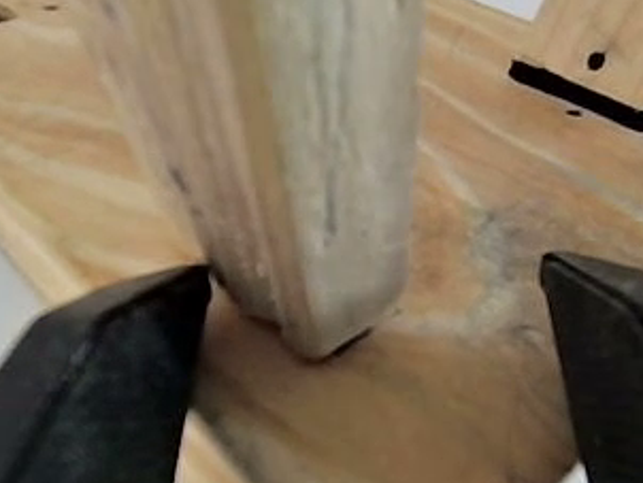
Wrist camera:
If I'm looking through this camera, how far away is the spot at pixel x=250, y=154?
a) 7.5 cm
b) 3.5 cm
=> a
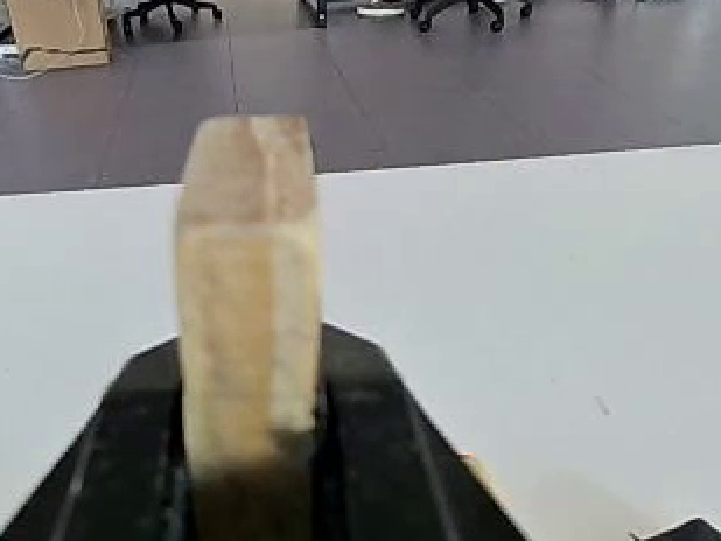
If I'm looking through this camera, how far away is the spot at pixel x=442, y=271?
a) 32.4 cm
b) 103.1 cm
c) 57.8 cm
=> a
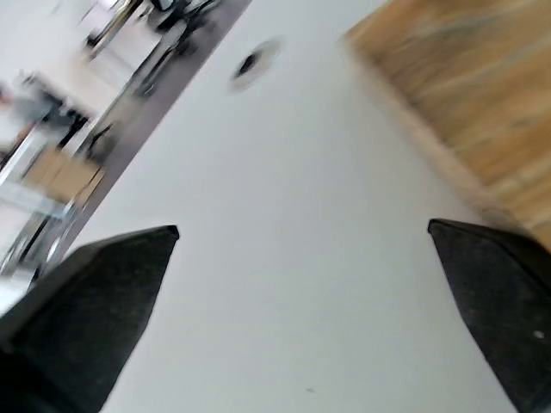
If I'm looking through this camera, how far away is the spot at pixel x=124, y=263?
a) 10.3 cm
b) 4.5 cm
c) 3.0 cm
d) 6.8 cm
=> d
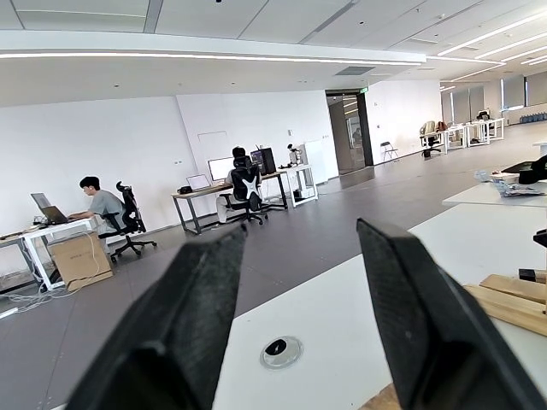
If I'm looking through this camera, how far away is the spot at pixel x=242, y=237?
a) 9.3 cm
b) 20.1 cm
=> a
